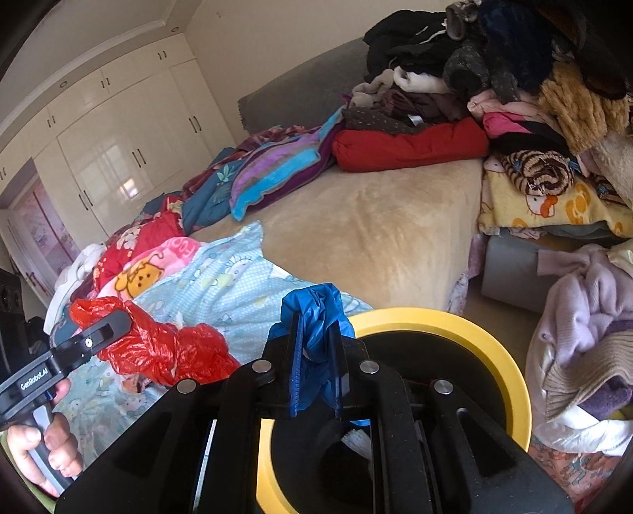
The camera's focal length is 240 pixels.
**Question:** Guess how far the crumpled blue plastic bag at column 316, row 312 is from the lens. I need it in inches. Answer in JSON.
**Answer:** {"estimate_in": 4.5}

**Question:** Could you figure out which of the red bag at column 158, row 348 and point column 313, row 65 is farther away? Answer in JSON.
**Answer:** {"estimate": "point column 313, row 65"}

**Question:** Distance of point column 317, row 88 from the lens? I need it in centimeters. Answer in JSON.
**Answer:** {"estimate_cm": 131.9}

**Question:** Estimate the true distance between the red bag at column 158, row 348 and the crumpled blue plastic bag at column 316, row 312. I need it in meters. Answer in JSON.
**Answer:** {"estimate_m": 0.127}

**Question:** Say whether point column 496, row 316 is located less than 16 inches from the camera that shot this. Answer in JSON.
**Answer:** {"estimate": false}

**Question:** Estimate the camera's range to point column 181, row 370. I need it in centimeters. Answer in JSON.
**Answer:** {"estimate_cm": 15.1}

